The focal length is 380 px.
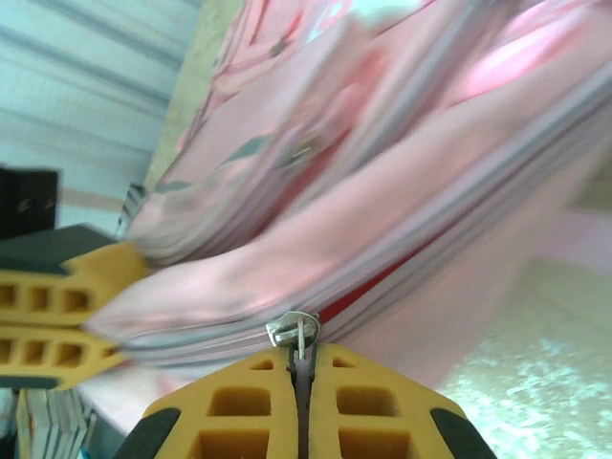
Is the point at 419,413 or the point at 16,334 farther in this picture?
the point at 16,334

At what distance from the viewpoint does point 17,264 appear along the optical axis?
0.434 ft

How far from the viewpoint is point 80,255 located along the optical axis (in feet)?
0.47

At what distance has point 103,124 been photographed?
667mm

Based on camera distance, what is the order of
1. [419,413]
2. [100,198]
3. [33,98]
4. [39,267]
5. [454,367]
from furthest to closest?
[100,198], [33,98], [454,367], [39,267], [419,413]

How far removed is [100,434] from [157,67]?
65.3cm

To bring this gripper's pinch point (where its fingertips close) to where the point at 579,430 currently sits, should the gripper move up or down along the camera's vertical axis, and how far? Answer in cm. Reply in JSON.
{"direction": "down", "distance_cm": 7.0}

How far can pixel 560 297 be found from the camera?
8.10 inches

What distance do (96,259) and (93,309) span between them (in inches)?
0.75

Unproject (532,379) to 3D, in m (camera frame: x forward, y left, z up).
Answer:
(0.210, -0.128, -0.085)

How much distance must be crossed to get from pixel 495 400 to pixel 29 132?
731 millimetres

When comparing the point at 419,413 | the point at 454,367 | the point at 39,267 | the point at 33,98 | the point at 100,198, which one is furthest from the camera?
the point at 100,198

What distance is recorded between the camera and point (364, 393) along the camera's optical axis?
0.233ft

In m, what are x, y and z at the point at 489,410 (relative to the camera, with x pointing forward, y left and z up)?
(0.223, -0.111, -0.109)

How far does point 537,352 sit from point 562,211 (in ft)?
0.26

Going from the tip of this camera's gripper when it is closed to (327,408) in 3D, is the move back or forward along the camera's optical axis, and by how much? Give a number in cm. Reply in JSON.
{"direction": "back", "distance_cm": 3.1}

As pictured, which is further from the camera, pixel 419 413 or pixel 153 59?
pixel 153 59

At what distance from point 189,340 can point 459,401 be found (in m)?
0.19

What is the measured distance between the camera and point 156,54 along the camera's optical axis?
67.0 centimetres

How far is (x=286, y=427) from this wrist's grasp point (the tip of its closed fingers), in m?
0.04

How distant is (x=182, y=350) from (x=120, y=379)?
0.05 m

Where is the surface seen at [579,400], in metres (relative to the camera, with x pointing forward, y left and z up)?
(0.193, -0.142, -0.089)

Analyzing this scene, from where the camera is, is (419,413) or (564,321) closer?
(419,413)

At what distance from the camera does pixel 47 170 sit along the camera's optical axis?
17.8 cm

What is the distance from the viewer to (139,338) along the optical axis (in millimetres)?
133

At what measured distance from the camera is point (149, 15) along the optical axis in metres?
0.64

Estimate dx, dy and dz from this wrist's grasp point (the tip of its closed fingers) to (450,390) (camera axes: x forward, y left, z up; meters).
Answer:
(0.146, -0.094, -0.071)
